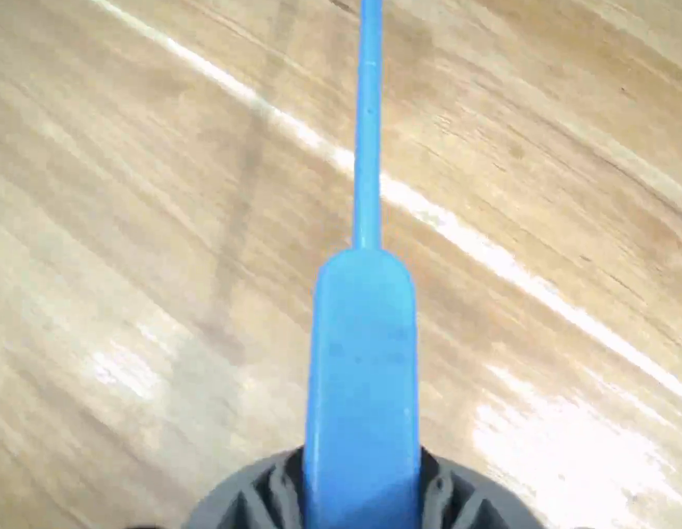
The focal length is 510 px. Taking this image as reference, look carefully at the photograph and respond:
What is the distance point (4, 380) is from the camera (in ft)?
0.556

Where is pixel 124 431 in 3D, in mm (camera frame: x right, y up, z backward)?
(-74, -55, -165)

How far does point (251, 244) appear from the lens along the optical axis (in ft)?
0.640

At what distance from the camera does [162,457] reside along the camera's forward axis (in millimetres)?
162

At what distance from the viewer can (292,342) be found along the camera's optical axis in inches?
7.10

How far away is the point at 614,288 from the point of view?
195 mm

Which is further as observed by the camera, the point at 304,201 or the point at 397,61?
the point at 397,61

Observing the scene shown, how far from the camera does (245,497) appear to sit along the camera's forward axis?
0.305 feet

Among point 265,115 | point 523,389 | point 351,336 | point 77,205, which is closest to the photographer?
point 351,336

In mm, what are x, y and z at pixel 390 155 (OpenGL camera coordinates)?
(21, 47, -215)

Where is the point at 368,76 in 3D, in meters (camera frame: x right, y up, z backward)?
(0.008, 0.060, -0.162)

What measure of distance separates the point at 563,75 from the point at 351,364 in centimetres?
20.3

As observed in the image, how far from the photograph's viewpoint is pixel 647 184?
0.713 ft

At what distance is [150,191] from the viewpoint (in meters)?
0.202

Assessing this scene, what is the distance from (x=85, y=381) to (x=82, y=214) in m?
0.066

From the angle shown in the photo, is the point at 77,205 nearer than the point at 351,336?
No

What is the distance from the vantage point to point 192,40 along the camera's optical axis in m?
0.236

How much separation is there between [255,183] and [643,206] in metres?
0.168

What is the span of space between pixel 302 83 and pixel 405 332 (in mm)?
152

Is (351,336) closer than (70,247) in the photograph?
Yes

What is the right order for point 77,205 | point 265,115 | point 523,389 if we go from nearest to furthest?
point 523,389, point 77,205, point 265,115

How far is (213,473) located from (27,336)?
85 millimetres

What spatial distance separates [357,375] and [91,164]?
15.8cm
